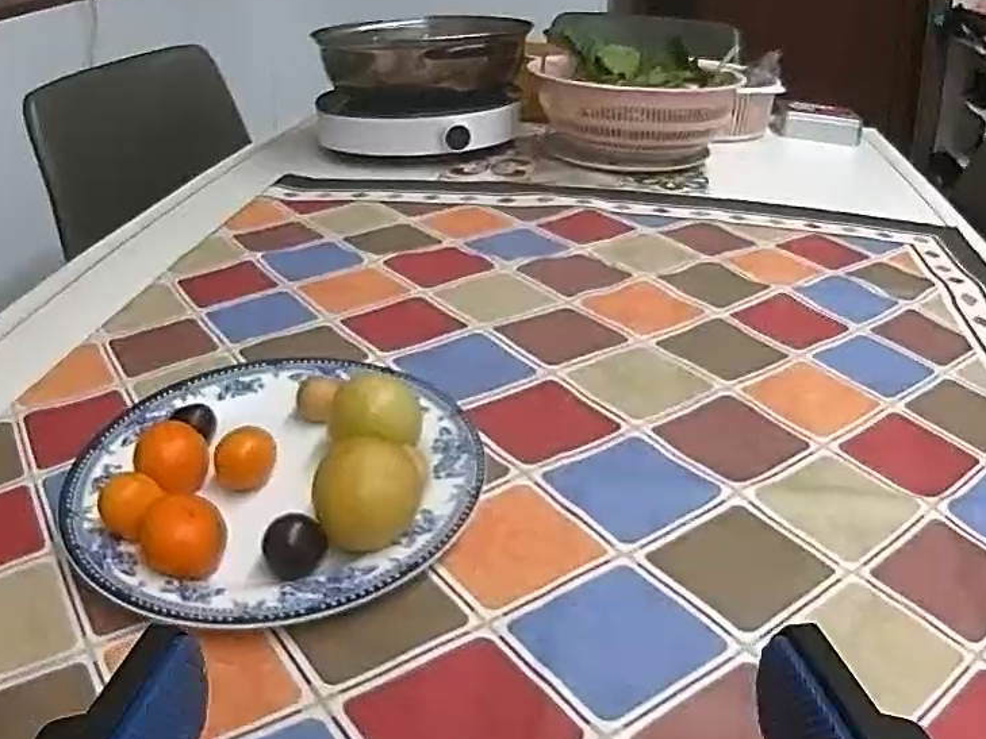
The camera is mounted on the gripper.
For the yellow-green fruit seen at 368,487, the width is 0.047 m.
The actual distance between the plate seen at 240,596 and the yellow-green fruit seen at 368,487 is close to 0.074 m.
